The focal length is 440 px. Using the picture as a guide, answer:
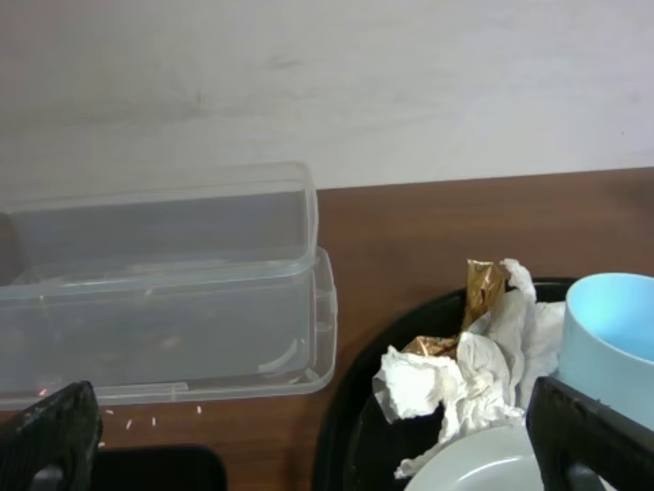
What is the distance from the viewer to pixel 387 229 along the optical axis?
50.4 centimetres

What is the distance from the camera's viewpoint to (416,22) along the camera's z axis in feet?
1.65

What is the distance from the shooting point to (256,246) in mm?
465

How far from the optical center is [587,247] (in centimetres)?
44.9

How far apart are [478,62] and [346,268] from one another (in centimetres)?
30.3

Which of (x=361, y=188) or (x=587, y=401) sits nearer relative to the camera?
(x=587, y=401)

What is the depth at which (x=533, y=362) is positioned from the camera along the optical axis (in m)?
0.28

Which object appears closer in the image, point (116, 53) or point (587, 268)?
point (587, 268)

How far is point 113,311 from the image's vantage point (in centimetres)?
28.2

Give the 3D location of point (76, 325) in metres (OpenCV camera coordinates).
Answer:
(-0.166, 0.053, 0.289)

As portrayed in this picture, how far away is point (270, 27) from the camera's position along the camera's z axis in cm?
49.5

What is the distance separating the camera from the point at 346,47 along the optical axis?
0.51 metres

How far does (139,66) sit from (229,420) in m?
0.41

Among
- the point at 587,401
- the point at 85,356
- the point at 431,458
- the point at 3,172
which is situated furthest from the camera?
the point at 3,172

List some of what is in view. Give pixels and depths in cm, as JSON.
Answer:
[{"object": "gold-brown wrapper", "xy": [483, 289], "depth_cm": 31.6}]

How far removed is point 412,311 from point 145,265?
0.958 feet

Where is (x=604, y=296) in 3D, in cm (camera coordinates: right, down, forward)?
(16.0, 3.0, 25.7)

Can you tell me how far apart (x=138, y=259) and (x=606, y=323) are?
1.381ft
